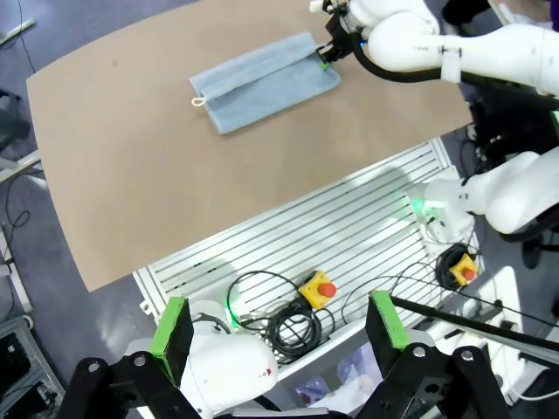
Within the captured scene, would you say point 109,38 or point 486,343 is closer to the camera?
point 109,38

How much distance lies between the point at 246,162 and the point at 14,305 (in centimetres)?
164.6

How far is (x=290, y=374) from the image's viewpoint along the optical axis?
2.587 feet

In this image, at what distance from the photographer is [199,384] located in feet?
1.338

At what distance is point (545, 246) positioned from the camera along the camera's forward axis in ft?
6.642

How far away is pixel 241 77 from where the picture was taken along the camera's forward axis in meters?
0.718

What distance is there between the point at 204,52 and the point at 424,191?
0.767 meters

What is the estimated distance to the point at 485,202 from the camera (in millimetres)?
695

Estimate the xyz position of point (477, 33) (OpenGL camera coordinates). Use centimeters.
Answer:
(172.8, 157.5, -202.8)

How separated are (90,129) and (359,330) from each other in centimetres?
87.9

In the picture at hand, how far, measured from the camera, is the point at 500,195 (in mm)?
592

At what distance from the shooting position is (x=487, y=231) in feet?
6.393

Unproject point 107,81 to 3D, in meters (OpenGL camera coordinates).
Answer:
(-0.419, 0.328, -0.653)

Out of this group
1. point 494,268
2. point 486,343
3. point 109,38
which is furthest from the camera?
point 494,268

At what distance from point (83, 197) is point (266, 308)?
1.820 ft

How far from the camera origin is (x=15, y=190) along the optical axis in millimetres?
1331

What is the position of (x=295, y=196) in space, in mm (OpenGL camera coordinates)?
(41, 42, -733)

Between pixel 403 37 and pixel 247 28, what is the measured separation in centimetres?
44.5

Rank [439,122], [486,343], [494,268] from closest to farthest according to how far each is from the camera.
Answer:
[439,122] → [486,343] → [494,268]

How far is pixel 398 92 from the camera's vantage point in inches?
31.76

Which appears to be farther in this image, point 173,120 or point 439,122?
point 439,122

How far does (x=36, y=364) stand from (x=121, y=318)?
1.979 feet
